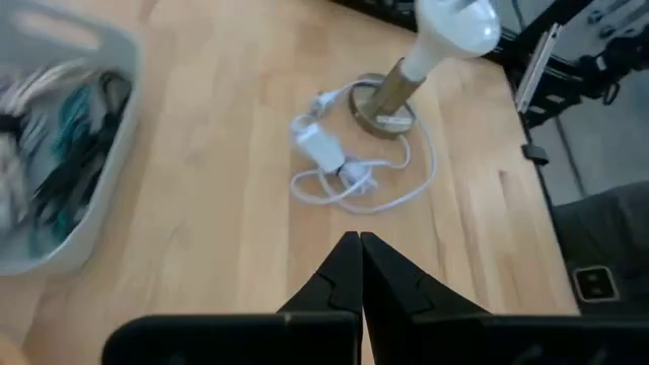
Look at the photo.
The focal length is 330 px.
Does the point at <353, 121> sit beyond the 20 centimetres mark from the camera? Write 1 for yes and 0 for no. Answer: 1
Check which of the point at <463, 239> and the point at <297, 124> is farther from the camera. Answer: I'd go with the point at <463, 239>.
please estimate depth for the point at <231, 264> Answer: It's 30.2 centimetres away.
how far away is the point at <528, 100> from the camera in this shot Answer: Approximately 59.7 centimetres.
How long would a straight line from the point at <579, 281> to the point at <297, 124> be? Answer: Roughly 46.3 centimetres in a straight line.
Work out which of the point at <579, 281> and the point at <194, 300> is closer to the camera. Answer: The point at <194, 300> is closer.
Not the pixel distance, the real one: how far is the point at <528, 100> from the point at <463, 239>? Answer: About 34.5 centimetres apart.
